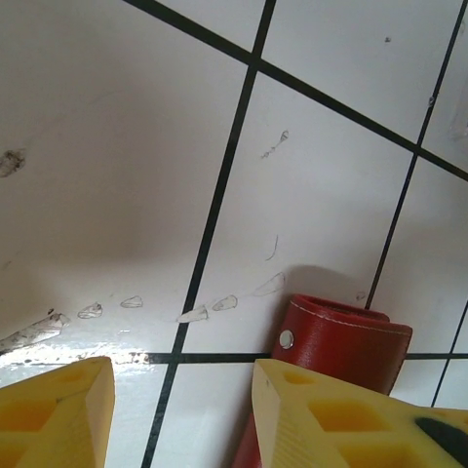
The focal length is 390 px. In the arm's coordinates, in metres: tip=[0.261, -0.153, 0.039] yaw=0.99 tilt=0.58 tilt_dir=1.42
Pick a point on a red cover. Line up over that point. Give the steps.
Red cover: pixel (349, 343)
Where the gripper would land: (131, 327)
Error right in the image ≈ 0.072 m
Error up in the image ≈ -0.014 m
Image right, in the arm's axes = (cos(yaw), sin(yaw)) = (cos(0.99), sin(0.99)) = (0.549, 0.836)
Image up, in the arm's axes = (-sin(yaw), cos(yaw)) = (-0.836, 0.549)
Move = error right × image right + error up × image up = 0.072 × (0.549, 0.836) + (-0.014) × (-0.836, 0.549) = (0.051, 0.053) m
Goal = tip + move = (0.261, -0.153) + (0.051, 0.053) = (0.312, -0.100) m
Length of the move = √(0.051² + 0.053²) = 0.074 m
Already lined up (within 0.02 m)? 0.074 ≥ 0.02, so no
